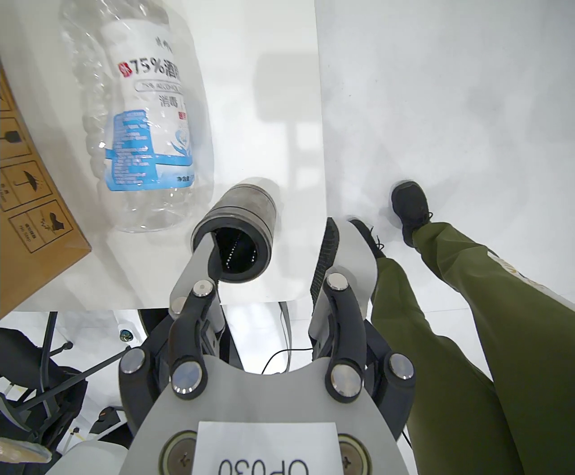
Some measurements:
Of the spot at <350, 277> and the spot at <443, 76>, the one with the larger depth is the spot at <443, 76>.
Between the spot at <88, 194> and the spot at <150, 127>, the nearer to the camera turns out to be the spot at <150, 127>.
When the spot at <140, 96> and the spot at <301, 229> are compared by camera distance, the farther is the spot at <301, 229>.
From the look of it, the spot at <422, 106> is six hundred sixty-four millimetres from the camera.
The real-world distance between the spot at <301, 229> and the spot at <88, 194> is approximately two hundred five millimetres.
A string stretched from the spot at <150, 127> to the spot at <443, 76> would measure nine hundred four millimetres.
